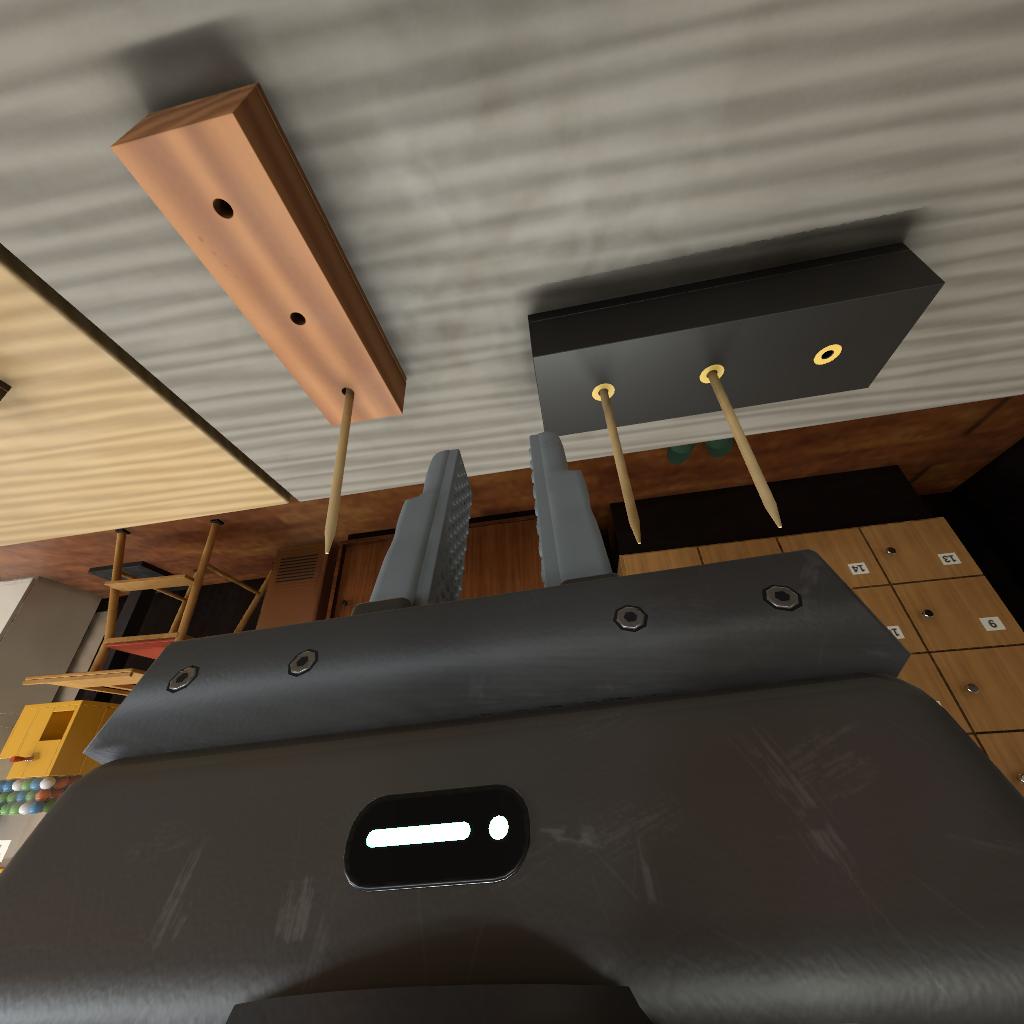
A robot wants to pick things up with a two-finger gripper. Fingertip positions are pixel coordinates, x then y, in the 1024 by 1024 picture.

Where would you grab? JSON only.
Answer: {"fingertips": [[749, 486], [766, 456]]}

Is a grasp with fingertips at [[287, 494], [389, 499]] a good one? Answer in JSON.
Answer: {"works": false, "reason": "off_balance"}

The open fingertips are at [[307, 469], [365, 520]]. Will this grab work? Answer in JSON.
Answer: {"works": true}

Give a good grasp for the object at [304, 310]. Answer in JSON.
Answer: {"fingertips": [[300, 471], [363, 520]]}

